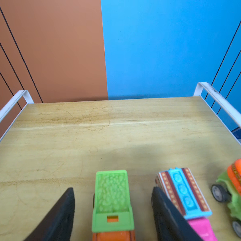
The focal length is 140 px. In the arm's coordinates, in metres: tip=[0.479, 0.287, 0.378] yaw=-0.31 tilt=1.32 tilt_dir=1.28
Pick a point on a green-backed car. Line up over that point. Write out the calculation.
Green-backed car: pixel (112, 208)
Where the gripper would land: (111, 194)
Error right in the image ≈ 0.001 m
Error up in the image ≈ -0.008 m
Image right, in the arm's axes = (cos(yaw), sin(yaw)) = (cos(-0.31), sin(-0.31)) = (0.952, -0.305)
Image up, in the arm's axes = (-sin(yaw), cos(yaw)) = (0.305, 0.952)
Move = error right * image right + error up * image up = 0.001 * (0.952, -0.305) + (-0.008) * (0.305, 0.952) = (-0.001, -0.008) m
New position = tip + move = (0.479, 0.287) + (-0.001, -0.008) = (0.478, 0.279) m
Length of the move = sqrt((-0.001)^2 + (-0.008)^2) = 0.008 m
Lined up before the move (within 0.02 m)? 0.008 < 0.02, so yes
